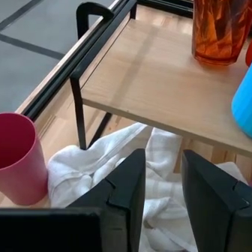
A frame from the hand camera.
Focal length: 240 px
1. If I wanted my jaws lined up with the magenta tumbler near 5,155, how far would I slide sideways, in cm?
19.4 cm left
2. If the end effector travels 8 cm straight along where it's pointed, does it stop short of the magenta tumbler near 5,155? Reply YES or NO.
YES
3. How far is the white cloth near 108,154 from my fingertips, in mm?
about 283 mm
